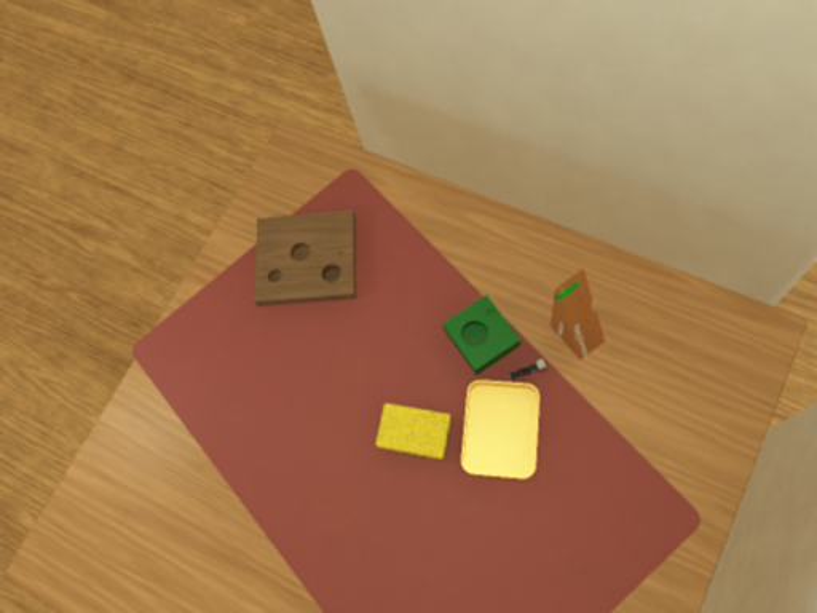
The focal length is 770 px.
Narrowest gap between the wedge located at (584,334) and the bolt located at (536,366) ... 1.5 inches
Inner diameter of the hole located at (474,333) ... 1.4 inches
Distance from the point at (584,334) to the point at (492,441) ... 7.1 inches
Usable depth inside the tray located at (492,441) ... 0.7 inches
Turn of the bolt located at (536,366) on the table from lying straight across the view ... 19 deg
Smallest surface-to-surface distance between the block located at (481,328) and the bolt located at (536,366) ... 0.9 inches
